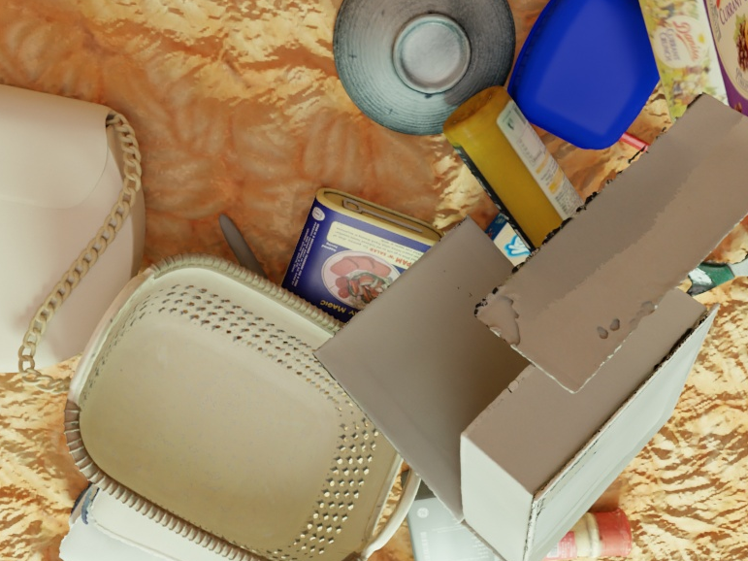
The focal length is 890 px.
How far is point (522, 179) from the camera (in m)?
0.626
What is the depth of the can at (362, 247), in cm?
69.7
